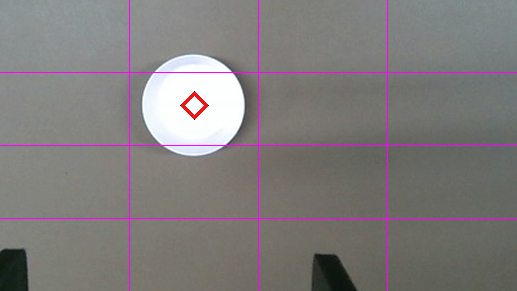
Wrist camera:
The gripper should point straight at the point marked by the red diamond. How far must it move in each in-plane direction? 1 millimeter right, then 15 millimeters up
